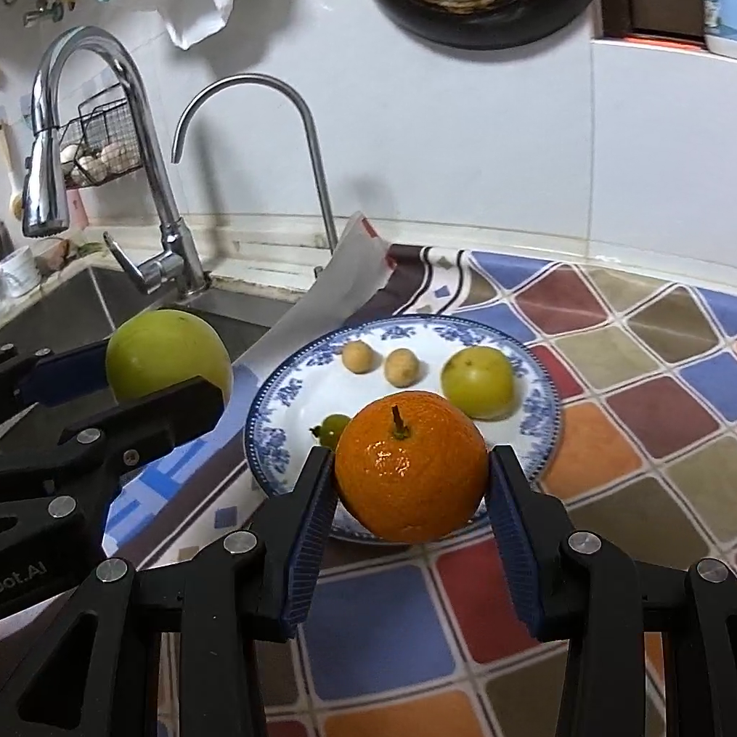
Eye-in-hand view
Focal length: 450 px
Estimate the orange at column 410, row 458's real width, not how big it looks in the image. Use centimeters.
4.0

In terms of depth, which comes first from the camera: the patterned counter cloth at column 414, row 674 or the orange at column 410, row 458?
orange

From where this photo was taken, how far away is the blue-and-white plate at column 314, row 386, in centimeters?
34.3

